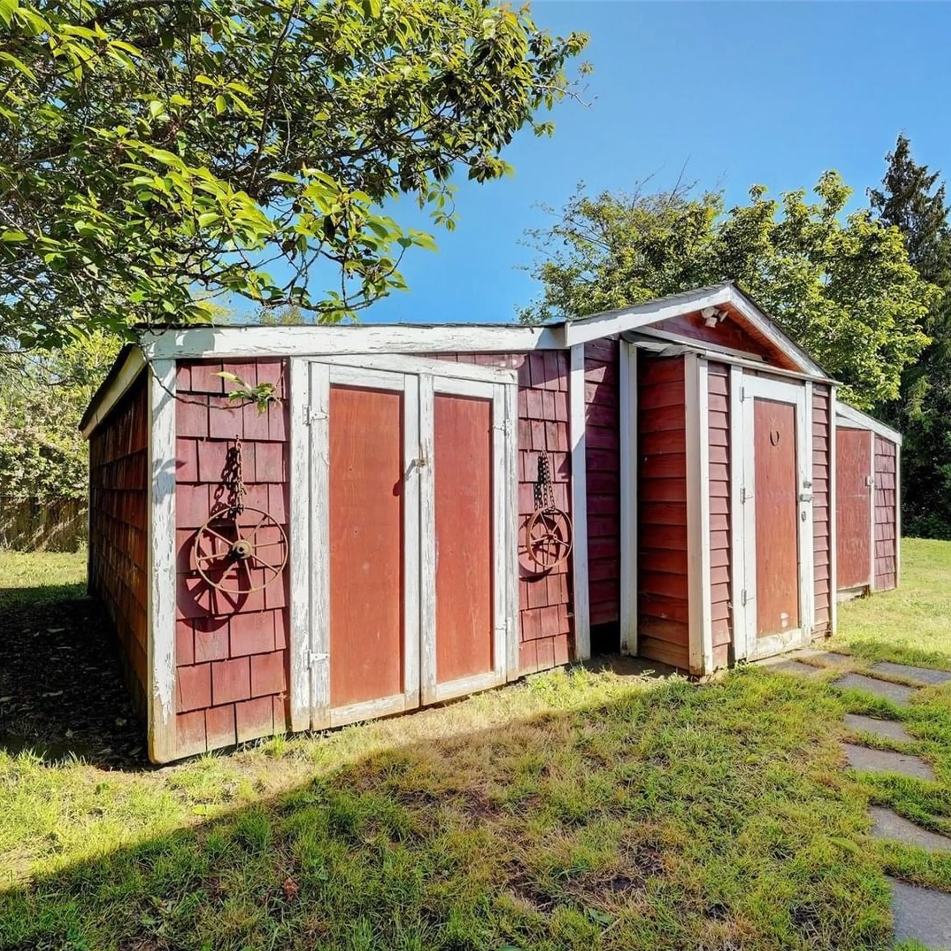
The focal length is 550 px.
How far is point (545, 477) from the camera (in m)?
3.758
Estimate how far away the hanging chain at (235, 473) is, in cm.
268.0
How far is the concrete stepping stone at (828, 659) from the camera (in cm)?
414.1
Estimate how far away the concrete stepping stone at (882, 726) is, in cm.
299.6
